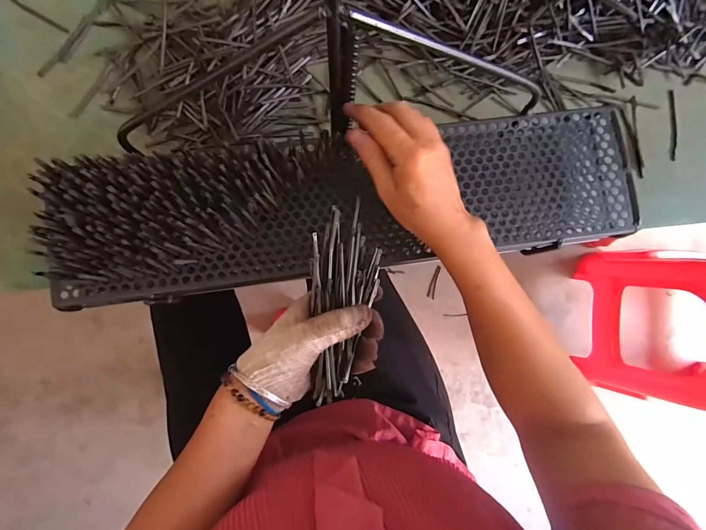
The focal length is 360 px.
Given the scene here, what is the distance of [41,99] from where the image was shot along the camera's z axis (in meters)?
0.451

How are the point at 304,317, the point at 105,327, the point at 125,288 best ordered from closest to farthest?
1. the point at 304,317
2. the point at 125,288
3. the point at 105,327

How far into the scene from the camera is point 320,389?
328 mm

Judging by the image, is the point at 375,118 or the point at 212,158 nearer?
the point at 375,118

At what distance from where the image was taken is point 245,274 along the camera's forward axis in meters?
0.368

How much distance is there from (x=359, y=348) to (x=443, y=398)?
0.762ft

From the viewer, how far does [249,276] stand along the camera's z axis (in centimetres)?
36.8

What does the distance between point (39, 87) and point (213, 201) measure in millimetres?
331

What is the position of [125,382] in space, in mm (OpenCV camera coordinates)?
(-633, 326, 1007)

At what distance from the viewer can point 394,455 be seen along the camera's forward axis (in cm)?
34.3

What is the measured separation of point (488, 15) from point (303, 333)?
1.454 ft

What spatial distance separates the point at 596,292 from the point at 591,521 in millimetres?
947

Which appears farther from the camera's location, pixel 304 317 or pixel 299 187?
pixel 299 187

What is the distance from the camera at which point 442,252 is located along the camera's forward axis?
12.65 inches

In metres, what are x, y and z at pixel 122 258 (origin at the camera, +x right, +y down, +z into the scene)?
(-0.210, -0.006, 0.330)

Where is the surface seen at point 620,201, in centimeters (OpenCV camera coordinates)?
(28.7, -6.8, 38.7)

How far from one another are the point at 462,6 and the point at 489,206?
0.271m

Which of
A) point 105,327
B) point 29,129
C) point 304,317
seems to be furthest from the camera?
point 105,327

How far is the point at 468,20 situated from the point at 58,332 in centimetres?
122.3

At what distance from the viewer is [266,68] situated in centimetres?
45.0

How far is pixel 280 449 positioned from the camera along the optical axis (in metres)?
0.402

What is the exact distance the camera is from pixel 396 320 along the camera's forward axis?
0.533m

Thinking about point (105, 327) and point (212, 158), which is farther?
point (105, 327)
